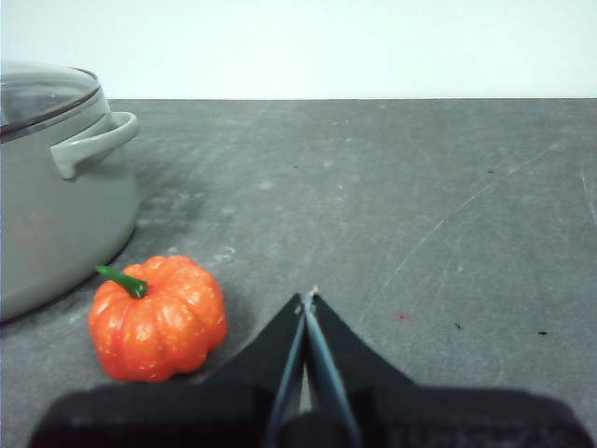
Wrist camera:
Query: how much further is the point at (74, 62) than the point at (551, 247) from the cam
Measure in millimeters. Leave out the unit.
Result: 456
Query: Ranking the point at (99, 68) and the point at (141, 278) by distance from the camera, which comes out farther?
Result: point at (99, 68)
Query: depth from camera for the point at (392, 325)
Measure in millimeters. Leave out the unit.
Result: 289
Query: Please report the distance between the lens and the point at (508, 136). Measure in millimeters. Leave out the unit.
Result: 555
